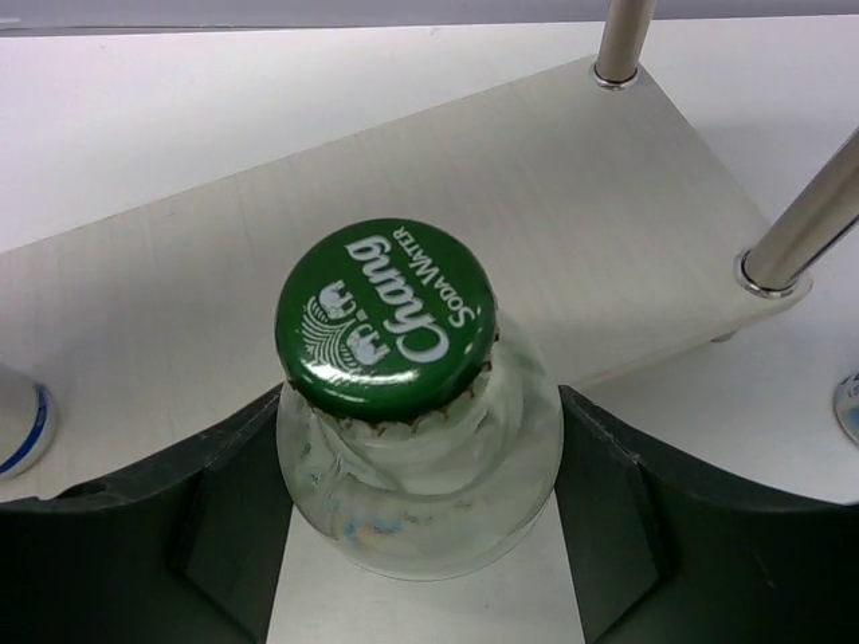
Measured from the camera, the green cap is 8 cm away.
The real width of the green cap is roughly 4 cm.
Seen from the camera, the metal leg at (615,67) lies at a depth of 31 cm.
